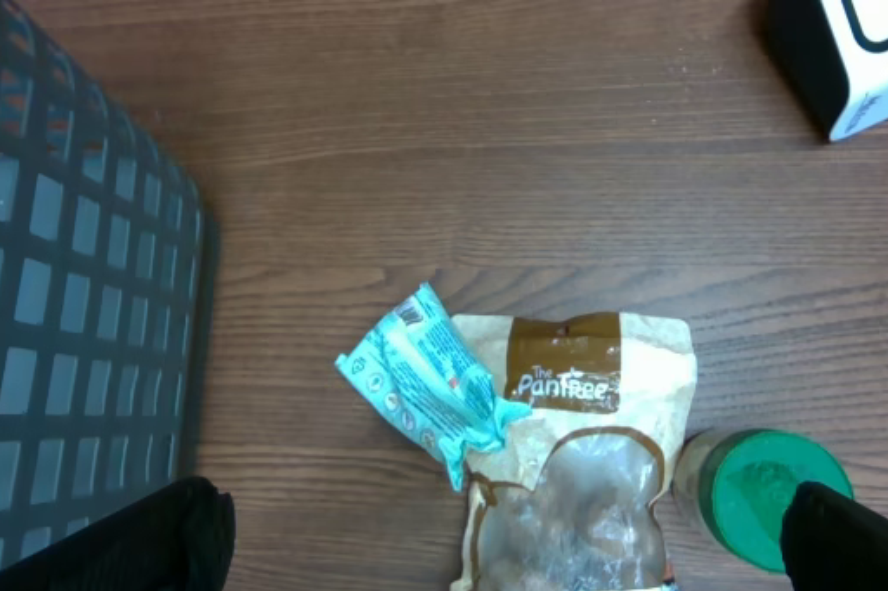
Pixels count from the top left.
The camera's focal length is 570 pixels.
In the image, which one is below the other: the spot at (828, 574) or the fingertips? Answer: the spot at (828, 574)
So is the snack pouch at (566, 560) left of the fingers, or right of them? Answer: right
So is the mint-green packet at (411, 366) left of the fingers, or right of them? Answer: left
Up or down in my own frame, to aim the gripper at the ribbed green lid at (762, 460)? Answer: down
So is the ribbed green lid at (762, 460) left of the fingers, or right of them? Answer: right
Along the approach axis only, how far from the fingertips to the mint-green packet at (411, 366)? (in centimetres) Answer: 21.9 centimetres
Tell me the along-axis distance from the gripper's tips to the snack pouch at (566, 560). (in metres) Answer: 0.147 metres
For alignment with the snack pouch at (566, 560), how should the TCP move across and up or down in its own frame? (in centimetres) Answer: right: 4.1 centimetres and down: 18.6 centimetres
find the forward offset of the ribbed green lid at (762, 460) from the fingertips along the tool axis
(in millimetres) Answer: 138 millimetres
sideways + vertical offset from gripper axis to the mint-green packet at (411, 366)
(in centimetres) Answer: left: 4.8 centimetres and down: 10.5 centimetres
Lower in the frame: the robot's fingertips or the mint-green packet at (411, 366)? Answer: the robot's fingertips
